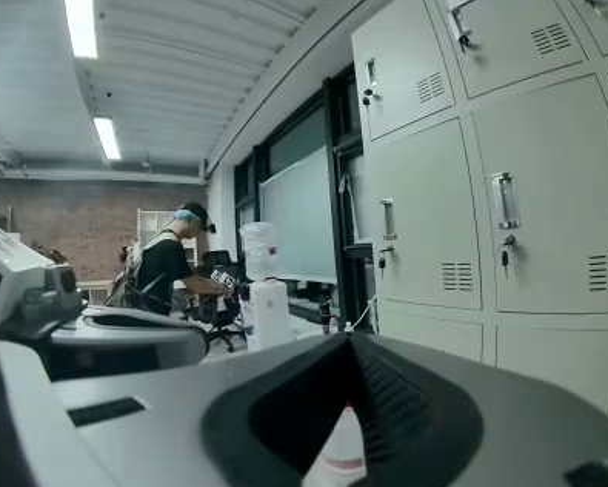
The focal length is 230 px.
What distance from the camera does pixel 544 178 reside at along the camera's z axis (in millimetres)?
263

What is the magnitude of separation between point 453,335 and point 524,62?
0.604m

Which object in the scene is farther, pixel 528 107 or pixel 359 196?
pixel 359 196

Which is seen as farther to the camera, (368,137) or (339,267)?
(339,267)

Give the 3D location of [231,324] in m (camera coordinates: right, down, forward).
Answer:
(-0.921, 1.012, 2.898)

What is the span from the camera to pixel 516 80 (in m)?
0.267

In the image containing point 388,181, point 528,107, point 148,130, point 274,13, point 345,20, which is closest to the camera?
point 528,107

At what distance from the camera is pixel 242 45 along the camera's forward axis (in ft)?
5.600

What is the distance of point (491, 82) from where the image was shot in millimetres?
308

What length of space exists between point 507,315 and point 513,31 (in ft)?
1.951

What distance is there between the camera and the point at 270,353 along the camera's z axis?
8.9cm

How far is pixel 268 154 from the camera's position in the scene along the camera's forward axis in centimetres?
323.8

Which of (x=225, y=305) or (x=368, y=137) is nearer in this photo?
(x=368, y=137)

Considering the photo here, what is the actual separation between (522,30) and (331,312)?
2.022 m

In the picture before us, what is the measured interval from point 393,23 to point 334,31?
1.240 meters

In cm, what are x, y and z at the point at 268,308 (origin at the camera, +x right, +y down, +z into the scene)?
(-28.0, 50.6, 181.2)

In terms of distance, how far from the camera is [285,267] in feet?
9.196

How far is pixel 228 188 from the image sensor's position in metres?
3.990

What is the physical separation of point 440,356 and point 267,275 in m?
1.838

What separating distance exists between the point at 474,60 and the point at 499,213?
1.134 feet

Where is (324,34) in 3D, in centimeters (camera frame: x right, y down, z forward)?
(8.4, -157.5, 137.4)

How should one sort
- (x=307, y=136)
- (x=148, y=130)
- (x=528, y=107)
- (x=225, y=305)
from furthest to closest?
1. (x=148, y=130)
2. (x=225, y=305)
3. (x=307, y=136)
4. (x=528, y=107)

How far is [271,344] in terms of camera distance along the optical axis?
1824 mm
